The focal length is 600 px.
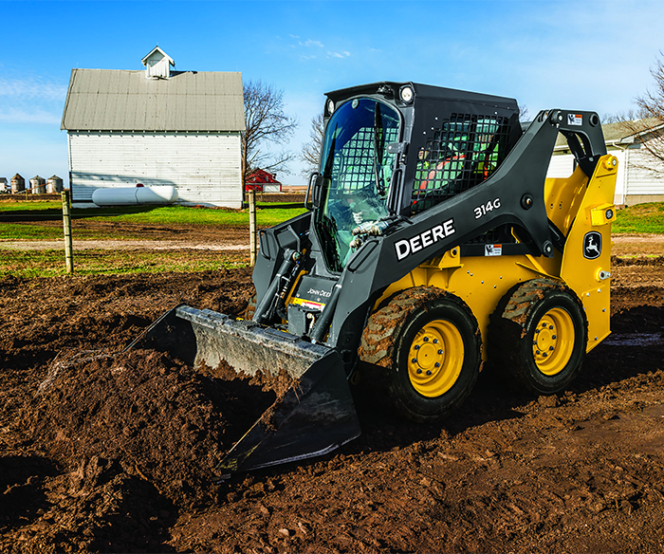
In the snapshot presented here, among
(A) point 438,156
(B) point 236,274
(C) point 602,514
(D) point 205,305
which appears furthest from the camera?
(B) point 236,274

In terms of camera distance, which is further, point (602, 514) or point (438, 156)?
point (438, 156)

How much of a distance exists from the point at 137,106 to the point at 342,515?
3564 centimetres

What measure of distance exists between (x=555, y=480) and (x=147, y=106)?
35.6 meters

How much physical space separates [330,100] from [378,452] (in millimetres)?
3125

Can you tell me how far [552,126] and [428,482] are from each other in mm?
3277

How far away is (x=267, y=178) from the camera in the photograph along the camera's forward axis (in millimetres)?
68125

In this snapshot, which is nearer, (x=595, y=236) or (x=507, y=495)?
(x=507, y=495)

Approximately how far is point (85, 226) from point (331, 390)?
75.1ft

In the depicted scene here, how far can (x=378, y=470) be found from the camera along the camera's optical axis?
3875mm

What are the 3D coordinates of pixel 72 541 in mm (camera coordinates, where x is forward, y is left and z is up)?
(2945, 1280, -1303)

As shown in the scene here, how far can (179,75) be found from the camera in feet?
121

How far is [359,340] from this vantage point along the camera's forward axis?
445 cm

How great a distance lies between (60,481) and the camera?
3.66 m

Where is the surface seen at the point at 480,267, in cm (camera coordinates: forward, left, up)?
(506, -126, 8)

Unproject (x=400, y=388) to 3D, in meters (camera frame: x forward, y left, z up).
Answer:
(4.24, -0.49, -0.79)

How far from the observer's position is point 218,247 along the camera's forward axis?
58.7ft

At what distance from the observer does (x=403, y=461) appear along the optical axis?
4.00 metres

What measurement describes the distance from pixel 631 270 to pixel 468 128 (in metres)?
9.06

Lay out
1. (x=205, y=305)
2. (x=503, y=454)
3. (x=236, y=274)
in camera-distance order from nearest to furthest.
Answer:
(x=503, y=454) < (x=205, y=305) < (x=236, y=274)

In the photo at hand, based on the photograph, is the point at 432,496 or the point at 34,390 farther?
the point at 34,390

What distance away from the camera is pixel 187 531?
3234 millimetres

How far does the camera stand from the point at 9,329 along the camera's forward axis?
24.2ft
